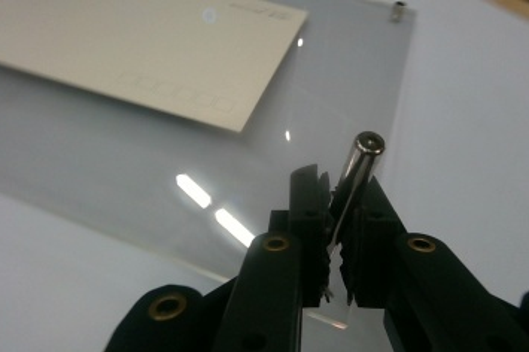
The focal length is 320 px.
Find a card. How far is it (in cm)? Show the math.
Location: (145, 51)
Edges: (6, 66), (277, 66)
Size in pixels = 277 - 6 = 271 px
Physical size ~ 15.2 cm
Depth = focal length * physical size / size in pixels = 320 * 15.2 / 271 = 17.9 cm
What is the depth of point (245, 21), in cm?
23.0
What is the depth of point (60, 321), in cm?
11.8
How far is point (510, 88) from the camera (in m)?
0.225
